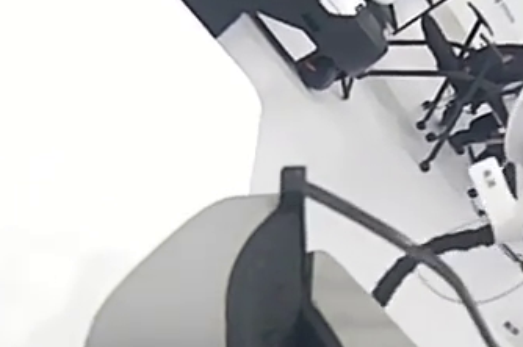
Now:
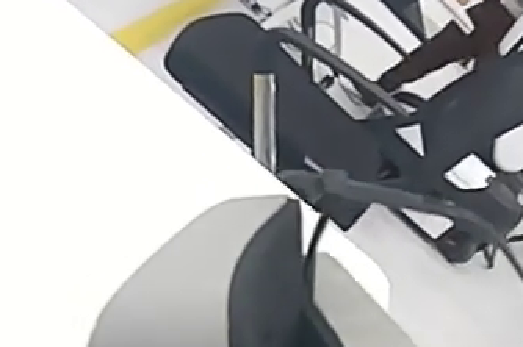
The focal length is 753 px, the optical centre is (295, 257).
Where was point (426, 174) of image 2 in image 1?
out of view
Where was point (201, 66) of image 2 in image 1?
out of view
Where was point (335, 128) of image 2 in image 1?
out of view
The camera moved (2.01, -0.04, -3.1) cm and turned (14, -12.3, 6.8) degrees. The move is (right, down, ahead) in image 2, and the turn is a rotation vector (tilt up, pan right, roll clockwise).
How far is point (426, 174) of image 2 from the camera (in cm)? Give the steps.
Same point in image 1: out of view, so can't triangulate
Depth by eye ≈ 150.9 cm
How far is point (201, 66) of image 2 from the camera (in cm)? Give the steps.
Same point in image 1: out of view, so can't triangulate
Depth by eye ≈ 126.0 cm
